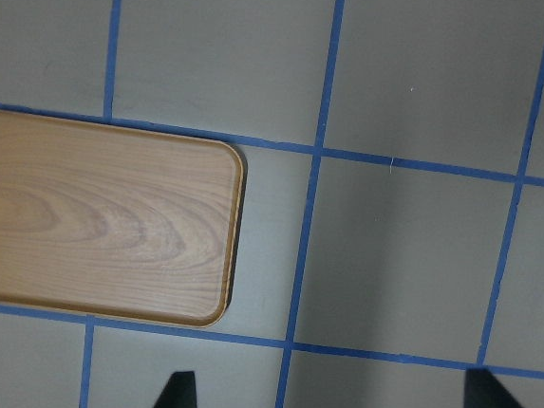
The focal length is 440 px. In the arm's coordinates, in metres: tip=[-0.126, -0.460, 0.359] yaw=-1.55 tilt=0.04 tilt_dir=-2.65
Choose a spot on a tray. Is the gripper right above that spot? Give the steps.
Tray: pixel (112, 221)
Where the gripper would land: (298, 227)
Gap right in the image: about -0.215 m
Gap up in the image: about 0.011 m
Image right, in the arm's axes = (cos(yaw), sin(yaw)) = (cos(-1.55), sin(-1.55)) = (0.021, -1.000)
Image up, in the arm's axes = (-sin(yaw), cos(yaw)) = (1.000, 0.021)
Move = gap right * image right + gap up * image up = -0.215 * (0.021, -1.000) + 0.011 * (1.000, 0.021) = (0.006, 0.215) m
Target = tip + move = (-0.126, -0.460) + (0.006, 0.215) = (-0.120, -0.245) m
Distance to move = sqrt(0.006^2 + 0.215^2) = 0.215 m
Lined up (within 0.02 m)? 0.215 >= 0.02, so no
